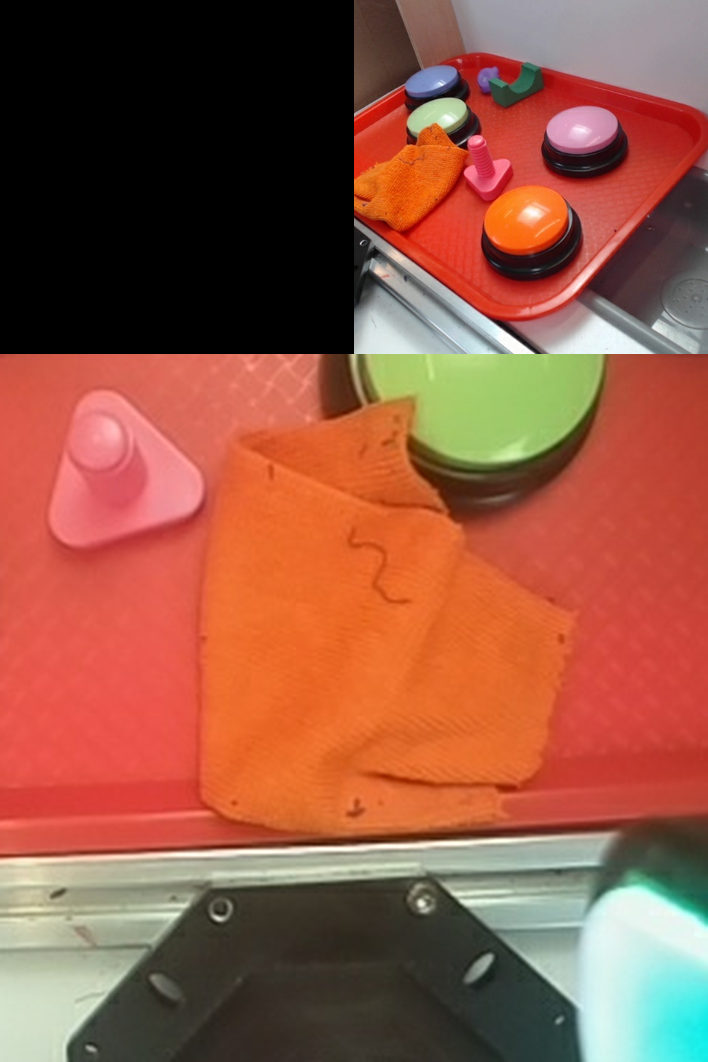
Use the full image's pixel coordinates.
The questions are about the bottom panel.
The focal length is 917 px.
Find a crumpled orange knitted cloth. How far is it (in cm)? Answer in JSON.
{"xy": [352, 642], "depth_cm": 26.6}
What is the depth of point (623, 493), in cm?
29.5
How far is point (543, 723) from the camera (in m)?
0.277
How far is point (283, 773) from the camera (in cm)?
26.1
